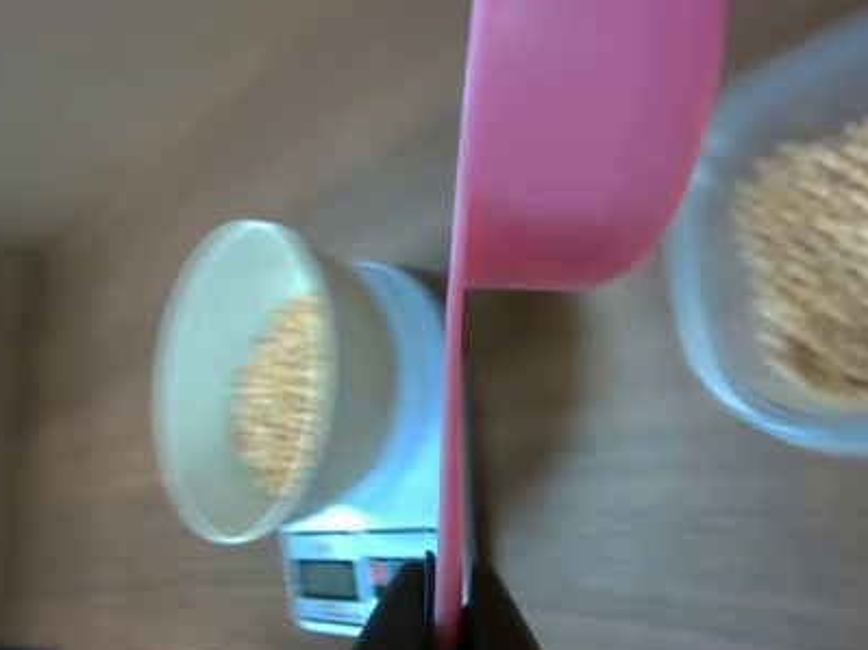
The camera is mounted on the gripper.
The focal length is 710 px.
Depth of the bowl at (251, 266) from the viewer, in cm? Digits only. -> 40.9
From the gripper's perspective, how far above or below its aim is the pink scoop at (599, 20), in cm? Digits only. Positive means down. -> -7.1
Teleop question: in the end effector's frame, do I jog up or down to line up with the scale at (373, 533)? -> down
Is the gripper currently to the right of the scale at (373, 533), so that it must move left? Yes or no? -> yes
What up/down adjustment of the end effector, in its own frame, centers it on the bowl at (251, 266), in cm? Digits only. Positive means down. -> 6.1
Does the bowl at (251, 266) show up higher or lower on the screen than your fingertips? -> higher
